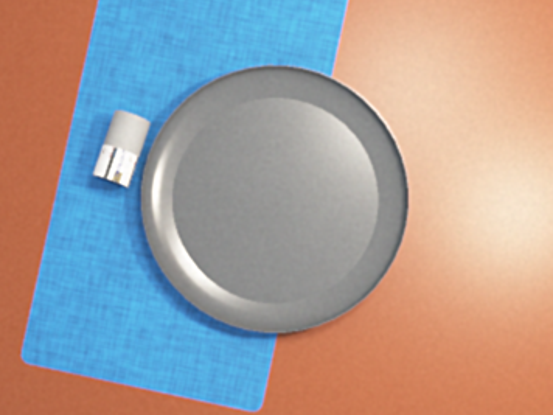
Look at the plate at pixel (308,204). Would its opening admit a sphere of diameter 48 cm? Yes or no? No.
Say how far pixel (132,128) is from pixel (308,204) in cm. 17 cm.
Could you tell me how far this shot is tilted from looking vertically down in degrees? 7°.
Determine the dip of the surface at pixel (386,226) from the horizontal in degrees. 18°.
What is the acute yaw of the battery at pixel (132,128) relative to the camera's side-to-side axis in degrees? 71°.
